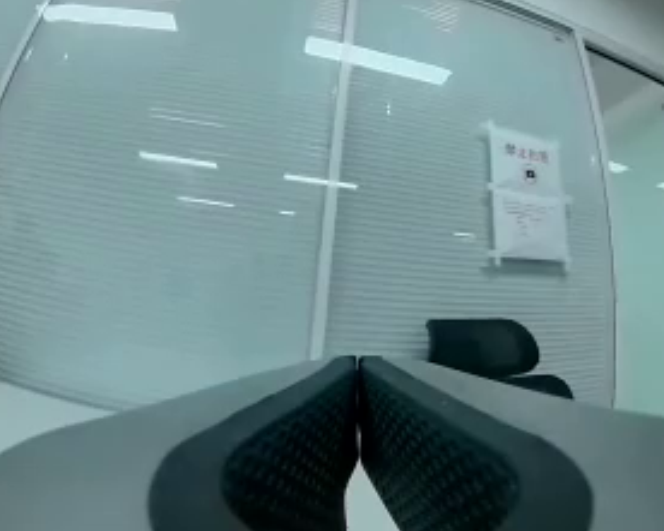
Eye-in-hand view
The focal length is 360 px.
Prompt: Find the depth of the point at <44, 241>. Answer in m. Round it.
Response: Approximately 0.98 m.

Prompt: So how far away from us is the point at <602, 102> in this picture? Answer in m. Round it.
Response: Approximately 1.47 m.

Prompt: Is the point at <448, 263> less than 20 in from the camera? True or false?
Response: False.

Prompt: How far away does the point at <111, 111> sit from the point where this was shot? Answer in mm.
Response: Approximately 1032 mm.

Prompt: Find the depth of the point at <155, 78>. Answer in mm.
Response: Approximately 1062 mm.

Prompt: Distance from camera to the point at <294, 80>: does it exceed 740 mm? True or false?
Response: True.

